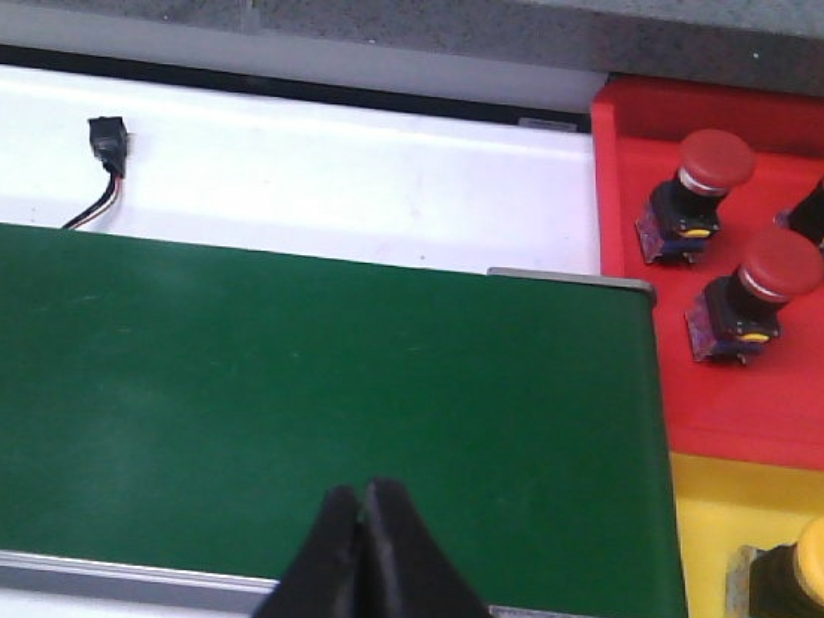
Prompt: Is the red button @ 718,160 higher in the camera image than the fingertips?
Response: yes

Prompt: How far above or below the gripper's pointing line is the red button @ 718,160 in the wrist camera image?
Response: 2.5 cm up

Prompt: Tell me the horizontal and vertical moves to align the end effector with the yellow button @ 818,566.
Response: 16.6 cm right and 10.4 cm down

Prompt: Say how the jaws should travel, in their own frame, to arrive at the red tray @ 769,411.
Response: 20.7 cm right, 9.8 cm down and 25.2 cm forward

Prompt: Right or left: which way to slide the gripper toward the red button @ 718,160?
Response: right

